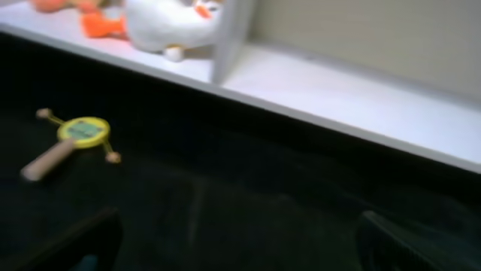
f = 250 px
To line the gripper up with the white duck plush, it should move 8.6 cm left and 5.3 cm up.
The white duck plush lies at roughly 27.9 cm from the camera.
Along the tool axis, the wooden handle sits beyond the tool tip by 12.7 cm.
